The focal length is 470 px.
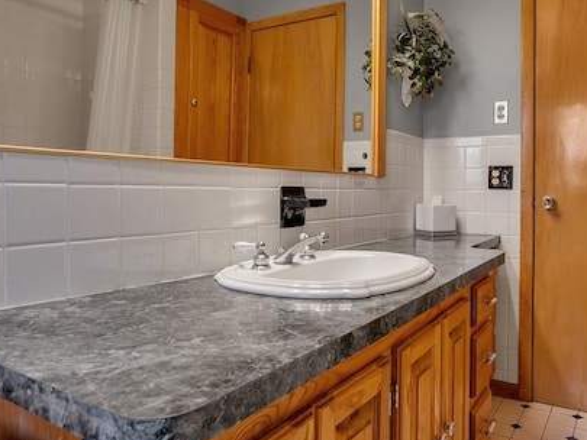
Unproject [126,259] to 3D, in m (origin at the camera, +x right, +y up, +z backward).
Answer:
(-0.36, -0.08, -1.10)

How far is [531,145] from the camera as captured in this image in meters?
2.12

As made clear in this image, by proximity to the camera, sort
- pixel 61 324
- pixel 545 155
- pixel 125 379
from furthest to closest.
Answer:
pixel 545 155
pixel 61 324
pixel 125 379

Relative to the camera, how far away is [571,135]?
6.65 ft

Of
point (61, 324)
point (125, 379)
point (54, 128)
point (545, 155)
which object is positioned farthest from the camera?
point (545, 155)

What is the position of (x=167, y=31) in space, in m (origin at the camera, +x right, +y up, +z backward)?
(-0.31, 0.47, -1.19)

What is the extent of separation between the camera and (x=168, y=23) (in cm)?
119

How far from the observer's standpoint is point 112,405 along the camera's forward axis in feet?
1.73

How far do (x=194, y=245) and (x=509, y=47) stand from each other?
184 centimetres

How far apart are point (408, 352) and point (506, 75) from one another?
1713mm

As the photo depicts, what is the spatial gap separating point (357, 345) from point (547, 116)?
1832 mm

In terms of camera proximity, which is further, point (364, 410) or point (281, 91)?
point (281, 91)

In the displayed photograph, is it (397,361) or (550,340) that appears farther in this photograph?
(550,340)

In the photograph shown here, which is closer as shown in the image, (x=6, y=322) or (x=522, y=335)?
(x=6, y=322)

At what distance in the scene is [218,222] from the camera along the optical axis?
51.0 inches

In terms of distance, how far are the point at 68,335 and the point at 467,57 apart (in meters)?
2.19

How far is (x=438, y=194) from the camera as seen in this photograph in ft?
7.90

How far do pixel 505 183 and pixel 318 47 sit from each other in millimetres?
1167

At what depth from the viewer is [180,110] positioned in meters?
1.22

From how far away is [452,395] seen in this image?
52.6 inches

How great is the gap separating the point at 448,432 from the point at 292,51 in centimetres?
126

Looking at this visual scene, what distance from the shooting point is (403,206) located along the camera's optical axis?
7.35 ft

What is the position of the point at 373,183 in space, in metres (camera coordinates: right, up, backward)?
(0.34, 0.16, -1.98)
